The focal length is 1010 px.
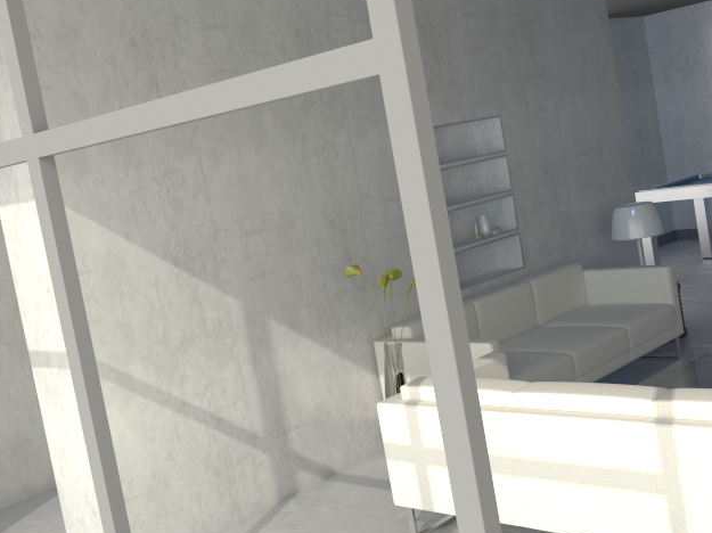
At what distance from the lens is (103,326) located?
4.34 meters

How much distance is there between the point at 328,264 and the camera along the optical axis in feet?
17.3

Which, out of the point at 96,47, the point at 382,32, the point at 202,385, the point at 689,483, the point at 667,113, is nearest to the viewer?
the point at 382,32

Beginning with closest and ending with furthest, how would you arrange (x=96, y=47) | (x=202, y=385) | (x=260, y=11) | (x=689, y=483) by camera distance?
(x=689, y=483) < (x=96, y=47) < (x=202, y=385) < (x=260, y=11)

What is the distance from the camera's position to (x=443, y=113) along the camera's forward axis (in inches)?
235

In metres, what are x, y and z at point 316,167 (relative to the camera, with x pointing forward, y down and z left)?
(5.24, -0.51, 0.21)

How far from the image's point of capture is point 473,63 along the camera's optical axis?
6195mm

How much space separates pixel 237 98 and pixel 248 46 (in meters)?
3.48

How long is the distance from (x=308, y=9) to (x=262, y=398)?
2015 mm

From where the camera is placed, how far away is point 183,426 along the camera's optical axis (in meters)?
4.61

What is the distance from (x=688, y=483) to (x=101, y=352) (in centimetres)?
244

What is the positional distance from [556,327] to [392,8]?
15.9ft

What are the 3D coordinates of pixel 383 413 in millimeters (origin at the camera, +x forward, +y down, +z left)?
(4119, 598, -112)

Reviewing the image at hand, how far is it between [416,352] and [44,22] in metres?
2.40

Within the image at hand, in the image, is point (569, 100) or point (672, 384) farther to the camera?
point (569, 100)

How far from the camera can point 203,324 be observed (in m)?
4.71

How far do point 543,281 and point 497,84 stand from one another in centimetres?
128

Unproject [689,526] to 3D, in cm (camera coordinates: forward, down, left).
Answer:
(323, 83, -107)

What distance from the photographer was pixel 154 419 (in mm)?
4504

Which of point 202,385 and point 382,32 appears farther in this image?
point 202,385

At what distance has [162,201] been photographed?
4.58 meters

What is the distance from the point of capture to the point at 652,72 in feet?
36.1

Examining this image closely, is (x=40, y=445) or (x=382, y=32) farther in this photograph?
(x=40, y=445)
